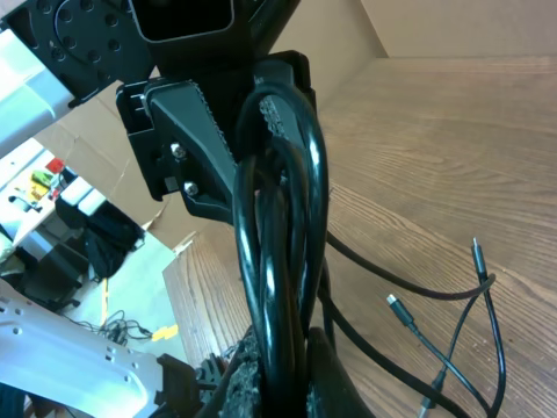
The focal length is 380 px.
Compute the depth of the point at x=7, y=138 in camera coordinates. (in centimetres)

Around 24.7 centimetres

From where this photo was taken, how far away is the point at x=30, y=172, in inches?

Around 136.2 inches

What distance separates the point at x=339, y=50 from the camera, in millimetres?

Around 992 millimetres

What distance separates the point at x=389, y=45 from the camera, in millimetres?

Around 939 millimetres

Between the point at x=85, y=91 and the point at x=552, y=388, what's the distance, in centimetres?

Around 44.5 centimetres

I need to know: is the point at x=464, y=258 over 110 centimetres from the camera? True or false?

False

